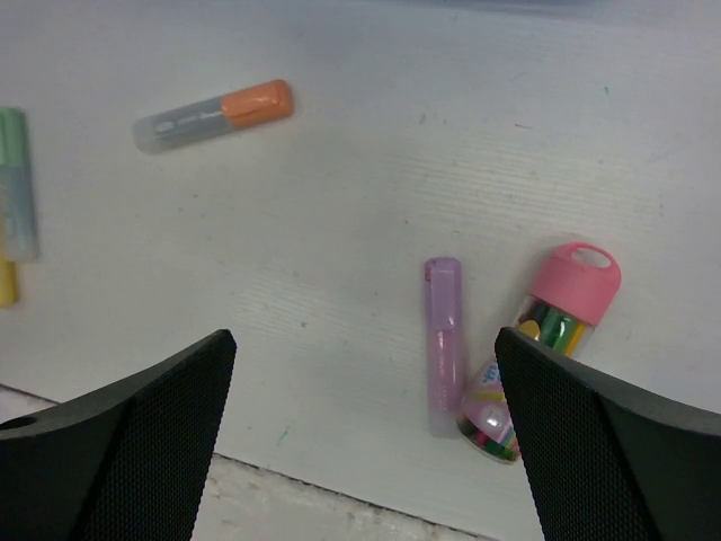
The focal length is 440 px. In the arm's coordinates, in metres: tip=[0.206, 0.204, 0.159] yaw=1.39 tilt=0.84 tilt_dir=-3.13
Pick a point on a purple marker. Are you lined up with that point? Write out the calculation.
Purple marker: at (444, 307)
Going straight down, the gripper lands at: (415, 291)
Gap right in the picture ≈ 0.020 m
Gap up in the picture ≈ -0.009 m
Picture right, in the arm's axes = (cos(yaw), sin(yaw)) = (cos(1.39), sin(1.39)) = (0.180, 0.984)
Picture up, in the arm's axes = (-sin(yaw), cos(yaw)) = (-0.984, 0.180)
Move = gap right × picture right + gap up × picture up = 0.020 × (0.180, 0.984) + (-0.009) × (-0.984, 0.180) = (0.012, 0.018) m
New position = tip + move = (0.206, 0.204) + (0.012, 0.018) = (0.218, 0.222) m
Distance to move = √(0.012² + 0.018²) = 0.022 m
Lined up (within 0.02 m)? 0.022 ≥ 0.02, so no
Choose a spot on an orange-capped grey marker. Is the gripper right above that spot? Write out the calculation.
Orange-capped grey marker: at (261, 104)
Going straight down, the gripper lands at: (415, 291)
Gap right in the picture ≈ -0.099 m
Gap up in the picture ≈ 0.123 m
Picture right, in the arm's axes = (cos(yaw), sin(yaw)) = (cos(1.39), sin(1.39)) = (0.180, 0.984)
Picture up, in the arm's axes = (-sin(yaw), cos(yaw)) = (-0.984, 0.180)
Move = gap right × picture right + gap up × picture up = -0.099 × (0.180, 0.984) + 0.123 × (-0.984, 0.180) = (-0.139, -0.075) m
New position = tip + move = (0.206, 0.204) + (-0.139, -0.075) = (0.067, 0.129) m
Distance to move = √((-0.139)² + (-0.075)²) = 0.158 m
Lined up (within 0.02 m)? 0.158 ≥ 0.02, so no
